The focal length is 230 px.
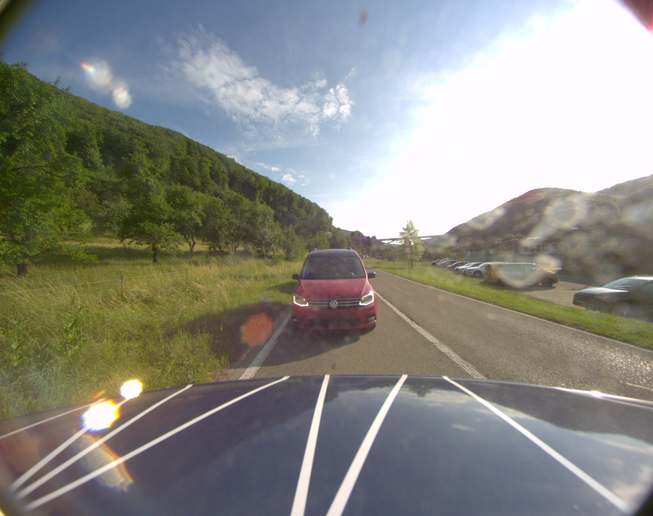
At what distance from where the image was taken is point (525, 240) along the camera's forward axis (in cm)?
4620

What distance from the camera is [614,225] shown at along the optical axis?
928 inches

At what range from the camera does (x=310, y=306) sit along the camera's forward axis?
420cm

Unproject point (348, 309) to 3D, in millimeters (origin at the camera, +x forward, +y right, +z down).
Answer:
(4185, 380, 886)

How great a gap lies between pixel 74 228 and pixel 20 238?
2357 mm

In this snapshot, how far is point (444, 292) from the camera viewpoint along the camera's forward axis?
34.7ft

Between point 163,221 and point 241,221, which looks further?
point 241,221

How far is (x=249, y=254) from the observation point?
31280 millimetres

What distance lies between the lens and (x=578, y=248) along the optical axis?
2904 cm

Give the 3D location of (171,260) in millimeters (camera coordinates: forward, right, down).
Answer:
(20964, -14318, -15)

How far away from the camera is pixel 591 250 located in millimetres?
27149

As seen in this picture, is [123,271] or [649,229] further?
[649,229]

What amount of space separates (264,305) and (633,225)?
34.3 metres

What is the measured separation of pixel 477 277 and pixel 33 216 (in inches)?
1346

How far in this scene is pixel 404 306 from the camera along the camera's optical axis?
7.60 metres

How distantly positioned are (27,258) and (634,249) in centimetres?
4192

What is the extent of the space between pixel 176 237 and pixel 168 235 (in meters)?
0.63

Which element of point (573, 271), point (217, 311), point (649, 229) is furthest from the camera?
point (573, 271)

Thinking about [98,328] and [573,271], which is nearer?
[98,328]

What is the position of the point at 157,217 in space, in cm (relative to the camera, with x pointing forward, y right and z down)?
(1751, -1301, -331)

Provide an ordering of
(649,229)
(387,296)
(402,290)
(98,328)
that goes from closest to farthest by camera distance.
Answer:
(98,328), (387,296), (402,290), (649,229)

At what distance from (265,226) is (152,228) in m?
12.7

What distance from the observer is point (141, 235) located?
1696cm
